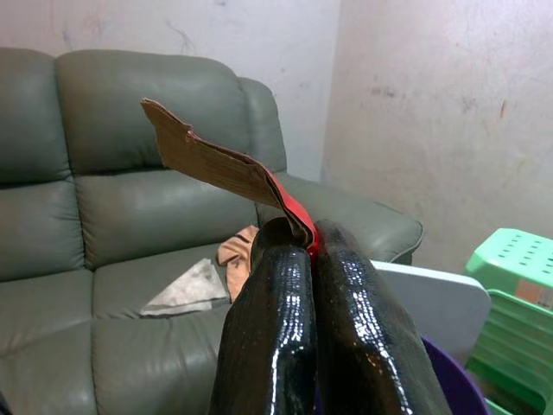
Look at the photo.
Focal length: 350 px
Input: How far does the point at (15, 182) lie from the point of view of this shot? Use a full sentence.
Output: The point at (15, 182) lies at roughly 87.2 cm from the camera.
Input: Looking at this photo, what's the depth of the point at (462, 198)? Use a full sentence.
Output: The point at (462, 198) sits 108.7 cm from the camera.
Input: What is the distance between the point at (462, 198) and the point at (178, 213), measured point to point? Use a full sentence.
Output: In the real scene, the point at (462, 198) and the point at (178, 213) are separated by 85.9 cm, point to point.
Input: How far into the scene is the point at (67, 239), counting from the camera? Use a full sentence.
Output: From the viewpoint of this photo, the point at (67, 239) is 88.9 cm away.
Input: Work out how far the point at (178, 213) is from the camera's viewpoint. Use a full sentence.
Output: From the viewpoint of this photo, the point at (178, 213) is 98.5 cm away.
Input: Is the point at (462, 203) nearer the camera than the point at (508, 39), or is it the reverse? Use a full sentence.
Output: Of the point at (462, 203) and the point at (508, 39), the one in front from the camera's view is the point at (508, 39).
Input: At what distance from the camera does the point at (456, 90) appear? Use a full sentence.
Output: The distance between the camera and the point at (456, 90) comes out to 107.1 cm.
